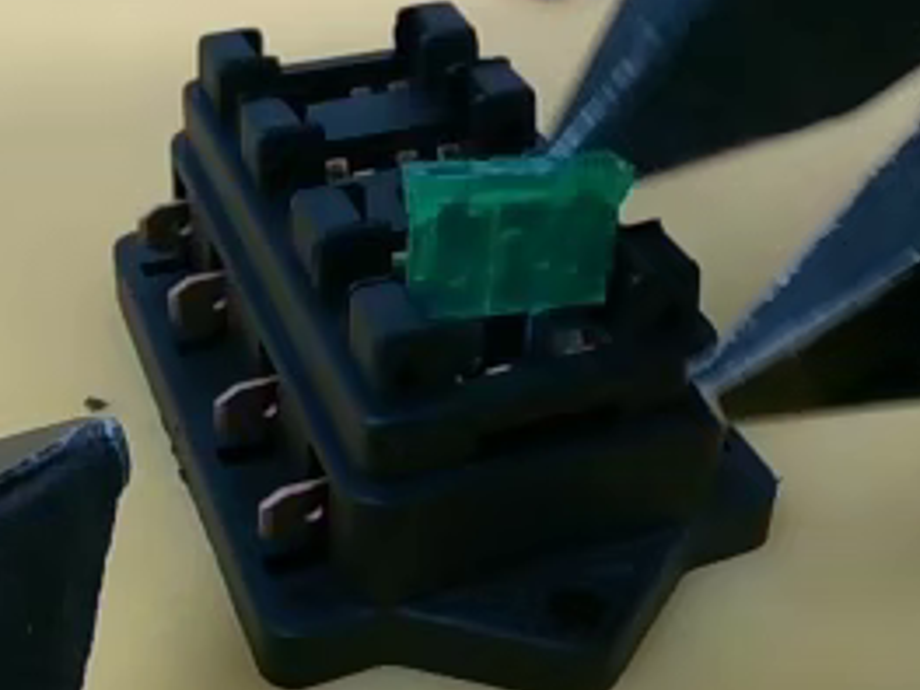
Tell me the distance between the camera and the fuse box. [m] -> 0.113
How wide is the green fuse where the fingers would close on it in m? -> 0.018
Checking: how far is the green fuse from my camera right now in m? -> 0.111
